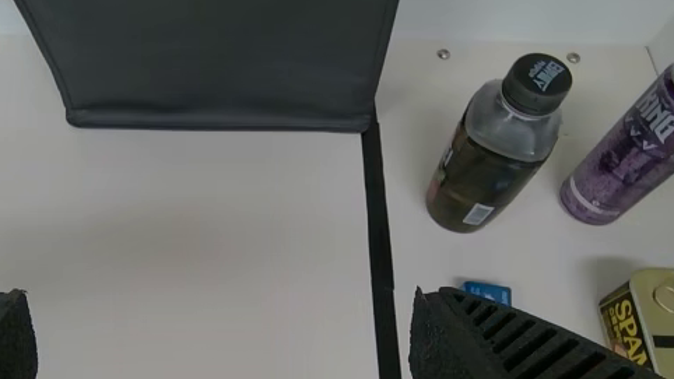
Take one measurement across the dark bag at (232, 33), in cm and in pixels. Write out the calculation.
Real span ≈ 29.1 cm
Edge pixels: (31, 33), (389, 33)
Apparent span = 389 − 31 = 358 px
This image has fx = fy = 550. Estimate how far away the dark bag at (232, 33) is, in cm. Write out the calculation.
Depth = focal length × real span / apparent span = 550 × 29.1 / 358 = 44.7 cm
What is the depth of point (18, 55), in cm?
58.2
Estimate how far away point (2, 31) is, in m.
0.59
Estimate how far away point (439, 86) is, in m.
0.57
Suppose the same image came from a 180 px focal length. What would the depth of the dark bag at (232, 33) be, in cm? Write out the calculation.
Depth = focal length × real span / apparent span = 180 × 29.1 / 358 = 14.6 cm
